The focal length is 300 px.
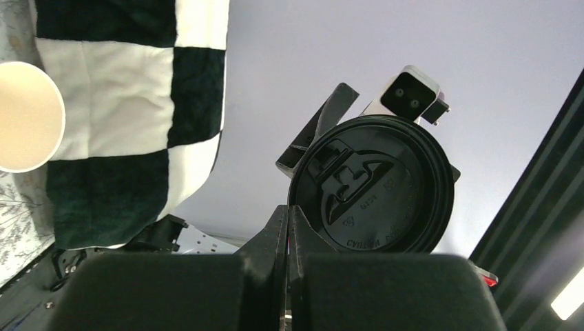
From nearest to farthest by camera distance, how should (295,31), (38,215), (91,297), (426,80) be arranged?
(91,297), (426,80), (38,215), (295,31)

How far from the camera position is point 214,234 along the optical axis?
0.915 meters

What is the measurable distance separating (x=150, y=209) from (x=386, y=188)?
402mm

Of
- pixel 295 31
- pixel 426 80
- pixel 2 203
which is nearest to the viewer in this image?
pixel 426 80

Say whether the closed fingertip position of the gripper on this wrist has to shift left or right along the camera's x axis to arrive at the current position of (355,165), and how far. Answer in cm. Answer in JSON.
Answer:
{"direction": "right", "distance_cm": 3.6}

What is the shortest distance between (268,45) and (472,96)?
0.496 meters

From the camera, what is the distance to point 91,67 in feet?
1.161

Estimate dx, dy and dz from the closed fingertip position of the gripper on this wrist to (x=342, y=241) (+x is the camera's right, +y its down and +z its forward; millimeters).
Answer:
(30, 22, 16)

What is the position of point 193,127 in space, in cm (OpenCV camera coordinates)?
(-15.8, -6.5, 46.5)

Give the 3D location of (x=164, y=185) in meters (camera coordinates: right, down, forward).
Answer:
(-0.198, 0.025, 0.452)

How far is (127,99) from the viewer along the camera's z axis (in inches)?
14.86

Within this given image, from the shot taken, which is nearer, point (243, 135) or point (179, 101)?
point (179, 101)

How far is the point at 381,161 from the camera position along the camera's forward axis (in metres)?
0.158

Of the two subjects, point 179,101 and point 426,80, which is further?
point 179,101

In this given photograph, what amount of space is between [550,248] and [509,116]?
1564 millimetres

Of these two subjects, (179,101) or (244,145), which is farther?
(244,145)

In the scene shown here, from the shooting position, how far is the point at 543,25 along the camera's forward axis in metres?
0.627

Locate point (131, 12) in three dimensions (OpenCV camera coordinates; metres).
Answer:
(-0.192, -0.185, 0.347)

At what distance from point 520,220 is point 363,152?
234.6cm

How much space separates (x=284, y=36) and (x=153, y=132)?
1.309ft

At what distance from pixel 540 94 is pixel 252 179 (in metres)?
0.741

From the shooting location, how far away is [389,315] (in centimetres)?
3.0

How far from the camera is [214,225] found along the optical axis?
2.977ft

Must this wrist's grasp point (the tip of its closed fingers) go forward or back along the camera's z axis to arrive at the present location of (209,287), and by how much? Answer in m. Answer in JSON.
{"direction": "back", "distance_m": 0.118}

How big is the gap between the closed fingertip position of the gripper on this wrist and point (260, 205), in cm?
73.2

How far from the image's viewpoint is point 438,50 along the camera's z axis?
0.660 meters

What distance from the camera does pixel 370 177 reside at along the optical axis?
160mm
